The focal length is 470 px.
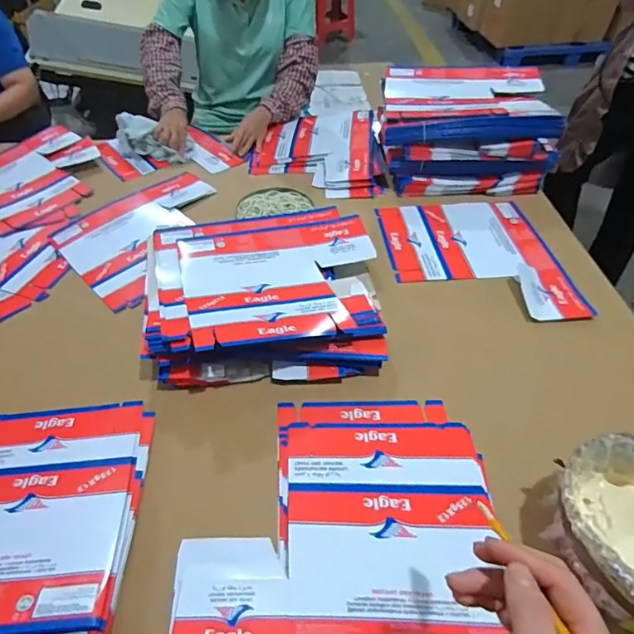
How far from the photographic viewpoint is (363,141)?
3.854 ft

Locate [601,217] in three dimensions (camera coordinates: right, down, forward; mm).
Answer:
(977, -353, 1745)

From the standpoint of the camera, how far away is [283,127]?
1.295 metres

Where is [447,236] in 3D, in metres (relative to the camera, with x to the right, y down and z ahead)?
(0.258, -0.163, 0.974)

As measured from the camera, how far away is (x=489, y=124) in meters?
0.989

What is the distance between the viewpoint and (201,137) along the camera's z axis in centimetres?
124.5

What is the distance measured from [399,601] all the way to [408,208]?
0.769 meters

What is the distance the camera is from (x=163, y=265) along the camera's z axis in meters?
0.791

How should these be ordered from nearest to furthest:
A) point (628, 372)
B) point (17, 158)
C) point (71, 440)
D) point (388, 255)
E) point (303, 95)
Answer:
point (71, 440)
point (628, 372)
point (388, 255)
point (17, 158)
point (303, 95)

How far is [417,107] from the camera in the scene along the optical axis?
102.8 centimetres

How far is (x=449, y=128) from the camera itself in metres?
0.994

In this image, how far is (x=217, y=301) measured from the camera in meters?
0.728

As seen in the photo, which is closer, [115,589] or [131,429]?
[115,589]

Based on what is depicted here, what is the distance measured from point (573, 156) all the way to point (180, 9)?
125.5cm

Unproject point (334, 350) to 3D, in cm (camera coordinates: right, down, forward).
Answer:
(2.4, 4.8, 70.6)

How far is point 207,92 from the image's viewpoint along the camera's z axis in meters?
1.398

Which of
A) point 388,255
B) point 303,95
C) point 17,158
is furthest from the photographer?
point 303,95

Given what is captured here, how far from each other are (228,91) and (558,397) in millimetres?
1224

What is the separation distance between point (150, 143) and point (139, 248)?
0.408 meters

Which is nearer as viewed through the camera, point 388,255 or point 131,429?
point 131,429

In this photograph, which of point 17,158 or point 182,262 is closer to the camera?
point 182,262

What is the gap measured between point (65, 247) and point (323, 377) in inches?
24.60

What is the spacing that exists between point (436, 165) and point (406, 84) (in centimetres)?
27.9
